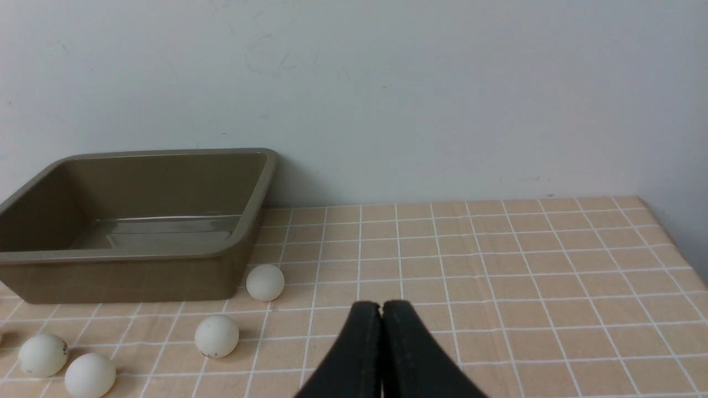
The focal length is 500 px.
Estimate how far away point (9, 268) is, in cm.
50.9
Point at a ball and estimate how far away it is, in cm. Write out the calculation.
Pixel: (266, 279)
Edges: (246, 283), (284, 283)
Size in pixels = 284 - 246 = 38 px
Real size ~ 3.9 cm
Distance = focal length * real size / size in pixels = 500 * 3.9 / 38 = 51.3 cm
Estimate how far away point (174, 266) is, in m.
0.502
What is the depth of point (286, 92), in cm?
62.0
